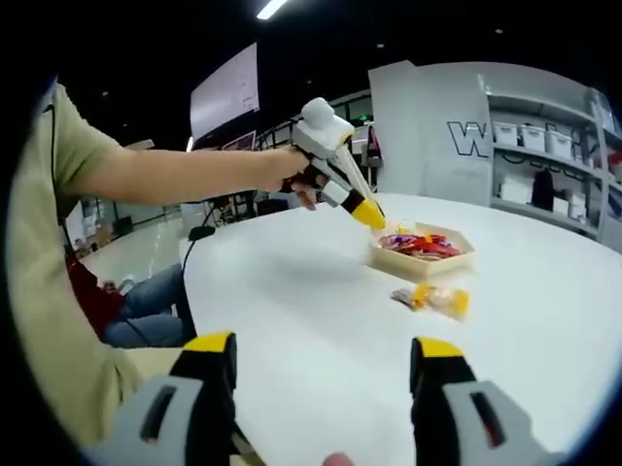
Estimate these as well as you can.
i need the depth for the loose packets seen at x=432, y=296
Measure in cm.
I'd say 21.4 cm.
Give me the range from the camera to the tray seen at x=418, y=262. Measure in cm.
The depth is 27.0 cm.
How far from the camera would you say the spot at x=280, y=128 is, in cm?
About 451.7 cm from the camera.
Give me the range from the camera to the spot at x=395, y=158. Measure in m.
It's roughly 2.439 m from the lens.
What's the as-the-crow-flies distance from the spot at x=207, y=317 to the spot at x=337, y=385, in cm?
Straight line: 18.5 cm.
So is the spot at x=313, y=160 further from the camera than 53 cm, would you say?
no
